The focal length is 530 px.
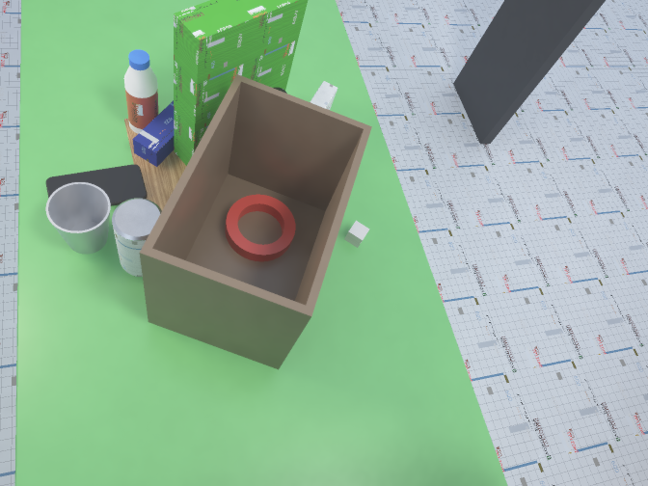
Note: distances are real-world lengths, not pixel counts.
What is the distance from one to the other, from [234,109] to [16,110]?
158.5 centimetres

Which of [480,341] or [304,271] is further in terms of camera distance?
[480,341]

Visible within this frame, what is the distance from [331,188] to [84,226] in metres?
0.39

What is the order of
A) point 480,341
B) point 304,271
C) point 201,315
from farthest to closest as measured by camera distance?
point 480,341, point 304,271, point 201,315

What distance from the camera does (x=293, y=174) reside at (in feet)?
2.82

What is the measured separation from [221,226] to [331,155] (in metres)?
0.21

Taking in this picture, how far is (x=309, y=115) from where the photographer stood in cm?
74.1

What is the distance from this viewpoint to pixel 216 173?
2.611 feet

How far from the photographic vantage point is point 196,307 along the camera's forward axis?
0.66 metres

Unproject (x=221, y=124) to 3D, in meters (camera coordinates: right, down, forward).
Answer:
(-0.136, -0.156, 0.698)

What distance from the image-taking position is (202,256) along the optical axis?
2.702 ft

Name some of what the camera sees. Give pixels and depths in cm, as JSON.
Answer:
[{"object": "cup", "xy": [80, 214], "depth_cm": 78.8}, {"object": "can", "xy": [133, 230], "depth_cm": 68.7}, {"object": "bottle", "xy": [141, 91], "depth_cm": 81.7}, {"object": "block", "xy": [357, 233], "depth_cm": 88.6}]

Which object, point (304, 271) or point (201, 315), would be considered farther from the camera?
point (304, 271)

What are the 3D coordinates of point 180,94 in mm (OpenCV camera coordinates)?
(-210, -217, 771)

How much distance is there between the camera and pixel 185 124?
81.3 centimetres

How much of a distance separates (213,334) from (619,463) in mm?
1742

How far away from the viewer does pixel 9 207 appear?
1.75 m

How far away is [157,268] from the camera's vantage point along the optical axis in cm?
59.2
